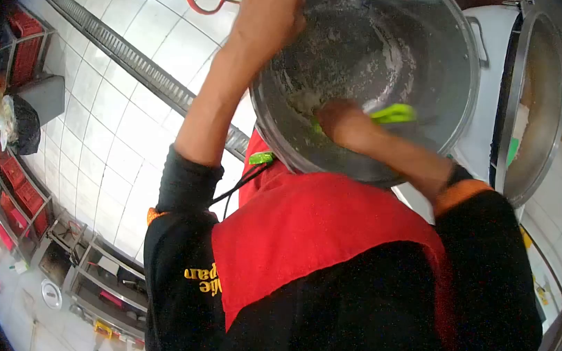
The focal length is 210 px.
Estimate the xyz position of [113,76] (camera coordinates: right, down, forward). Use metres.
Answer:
(-1.139, -0.667, 0.972)

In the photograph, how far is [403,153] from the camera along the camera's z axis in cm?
22.8

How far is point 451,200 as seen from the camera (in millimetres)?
201

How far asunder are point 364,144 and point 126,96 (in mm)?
1416

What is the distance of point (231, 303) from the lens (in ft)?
0.444

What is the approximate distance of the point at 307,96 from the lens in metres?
0.473

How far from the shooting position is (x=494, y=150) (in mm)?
214

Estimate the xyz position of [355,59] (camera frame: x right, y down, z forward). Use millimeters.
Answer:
(175, -282, 434)

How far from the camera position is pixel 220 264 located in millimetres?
165

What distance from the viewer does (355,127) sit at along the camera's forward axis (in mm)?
270

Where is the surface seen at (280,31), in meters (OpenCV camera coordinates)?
(-0.002, -0.131, 0.161)

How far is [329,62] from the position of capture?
441 mm

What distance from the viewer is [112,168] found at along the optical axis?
4.233 ft
